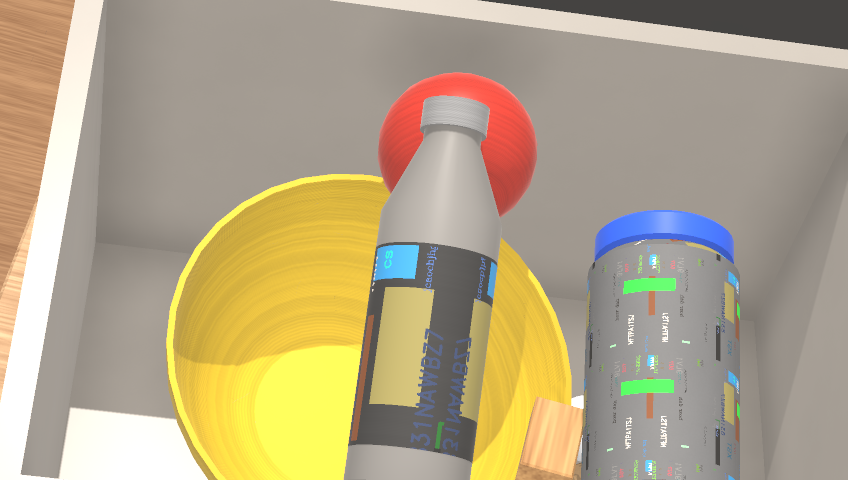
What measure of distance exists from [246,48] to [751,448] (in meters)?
0.36

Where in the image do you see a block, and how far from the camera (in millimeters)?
(551,442), 969 millimeters

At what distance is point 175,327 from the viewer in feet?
3.19

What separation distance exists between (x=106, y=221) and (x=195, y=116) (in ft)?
0.35

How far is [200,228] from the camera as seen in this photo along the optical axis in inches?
45.45

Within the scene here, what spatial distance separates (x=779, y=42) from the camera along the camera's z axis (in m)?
1.03

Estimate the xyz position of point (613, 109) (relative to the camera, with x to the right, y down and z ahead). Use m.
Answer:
(0.095, -0.066, 1.062)

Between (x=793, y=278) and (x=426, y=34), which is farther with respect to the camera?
(x=793, y=278)

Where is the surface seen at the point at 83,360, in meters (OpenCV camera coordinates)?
(-0.181, 0.064, 1.122)

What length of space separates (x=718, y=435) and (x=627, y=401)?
0.141 feet

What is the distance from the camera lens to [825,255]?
1.08 meters

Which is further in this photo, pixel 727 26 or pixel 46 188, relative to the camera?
pixel 727 26

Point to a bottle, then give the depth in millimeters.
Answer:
(429, 307), 904 millimeters

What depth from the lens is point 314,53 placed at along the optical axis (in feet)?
3.40

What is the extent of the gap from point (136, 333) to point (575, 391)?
9.48 inches

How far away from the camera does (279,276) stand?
3.429 ft

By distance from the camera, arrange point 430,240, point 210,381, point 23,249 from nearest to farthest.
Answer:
point 430,240 < point 210,381 < point 23,249

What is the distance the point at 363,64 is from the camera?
1042 mm

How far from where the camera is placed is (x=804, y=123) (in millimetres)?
1066
